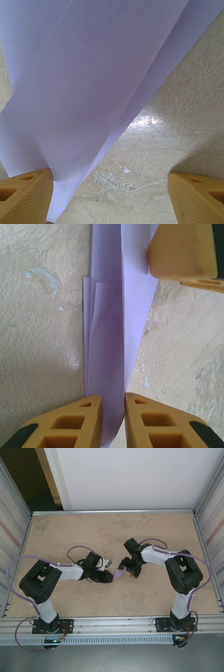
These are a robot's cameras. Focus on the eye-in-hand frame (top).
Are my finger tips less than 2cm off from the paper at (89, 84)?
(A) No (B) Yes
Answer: (A) No
